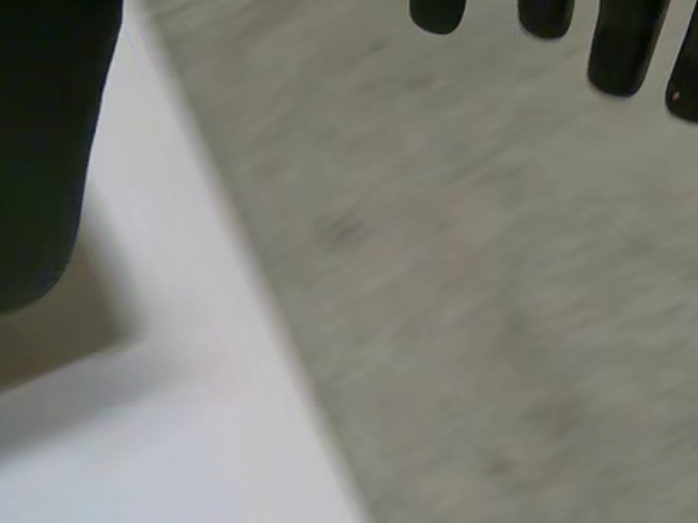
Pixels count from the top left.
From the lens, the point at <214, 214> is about 19 inches away.
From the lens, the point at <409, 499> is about 19 inches away.
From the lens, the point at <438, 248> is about 19 inches away.
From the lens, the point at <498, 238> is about 19 inches away.
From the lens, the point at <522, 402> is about 18 inches away.
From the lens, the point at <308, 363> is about 20 inches away.
